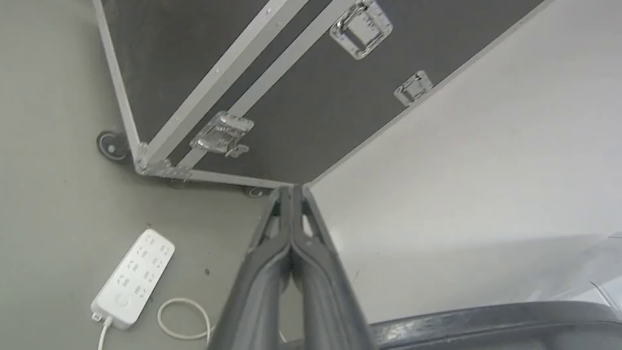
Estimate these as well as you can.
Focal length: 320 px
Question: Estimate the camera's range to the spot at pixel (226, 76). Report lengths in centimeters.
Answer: about 70.3 centimeters

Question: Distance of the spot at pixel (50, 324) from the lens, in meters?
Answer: about 0.567 meters

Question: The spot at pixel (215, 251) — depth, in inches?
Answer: about 39.0 inches

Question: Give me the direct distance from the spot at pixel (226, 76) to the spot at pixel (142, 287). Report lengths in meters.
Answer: about 0.522 meters

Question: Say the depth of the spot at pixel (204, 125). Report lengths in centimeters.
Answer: about 79.7 centimeters

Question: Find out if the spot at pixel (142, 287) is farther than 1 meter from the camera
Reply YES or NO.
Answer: NO

